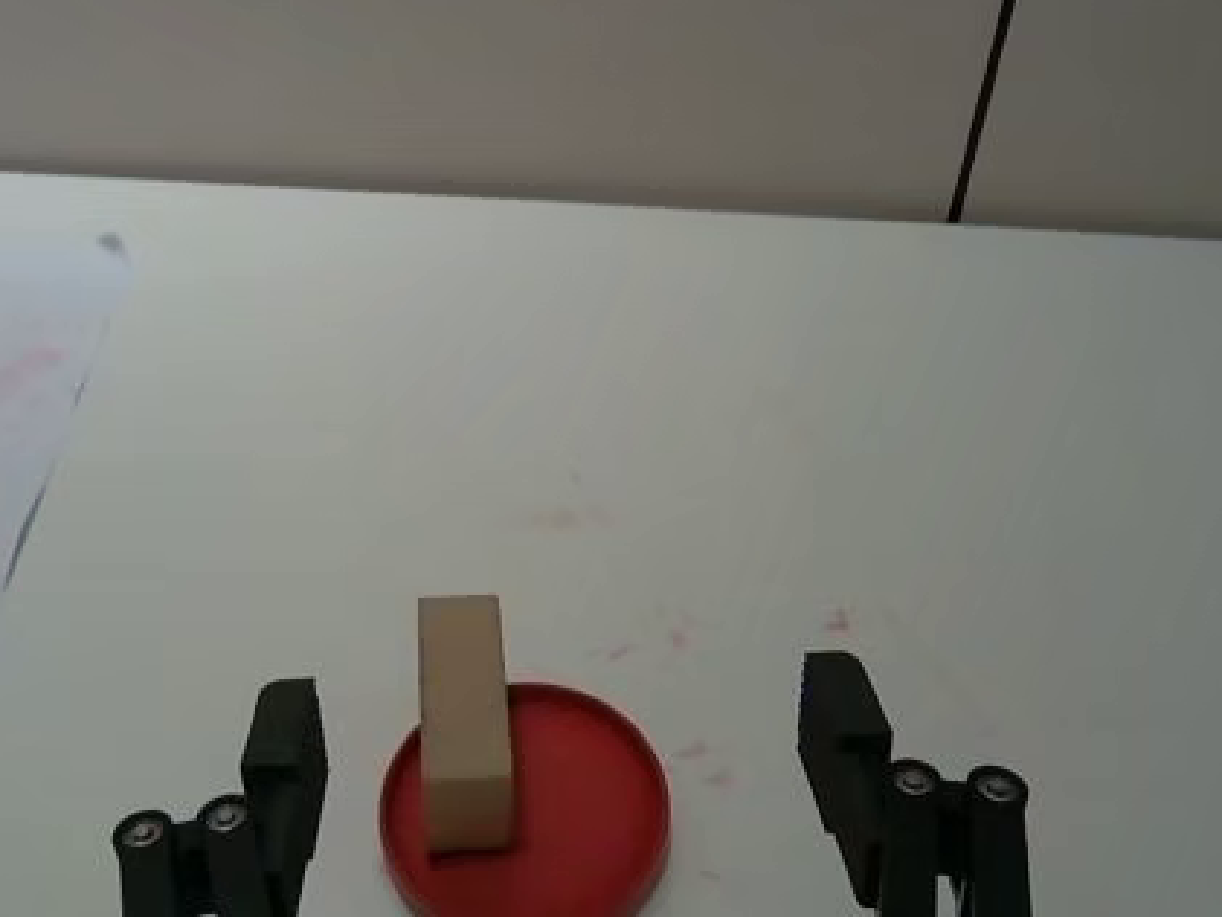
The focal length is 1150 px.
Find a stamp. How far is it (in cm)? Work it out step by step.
Location: (462, 721)
Edges: (419, 726), (509, 722)
Size in the image = √((509 - 419)² + (726 - 722)²) = 90 px
Physical size ≈ 2.0 cm
Depth = focal length · physical size / size in the image = 1150 · 2.0 / 90 = 25.6 cm
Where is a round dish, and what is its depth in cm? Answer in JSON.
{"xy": [608, 837], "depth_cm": 26.9}
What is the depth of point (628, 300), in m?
0.412
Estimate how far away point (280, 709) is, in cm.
16.4
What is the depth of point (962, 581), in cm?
32.8
